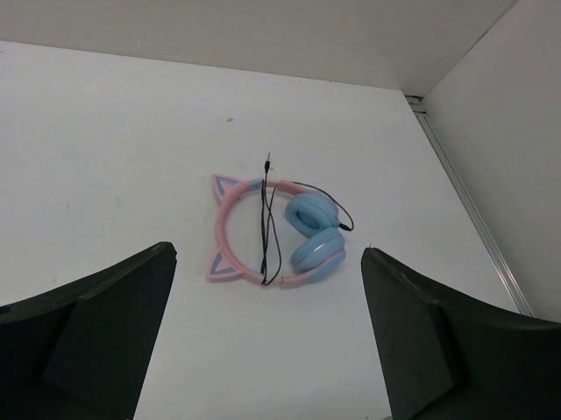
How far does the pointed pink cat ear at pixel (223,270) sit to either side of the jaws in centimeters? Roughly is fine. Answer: About 8 cm left, I think.
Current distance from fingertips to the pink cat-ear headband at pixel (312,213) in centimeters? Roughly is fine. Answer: approx 39 cm
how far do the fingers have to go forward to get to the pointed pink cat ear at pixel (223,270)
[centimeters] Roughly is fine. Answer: 17 cm ahead.
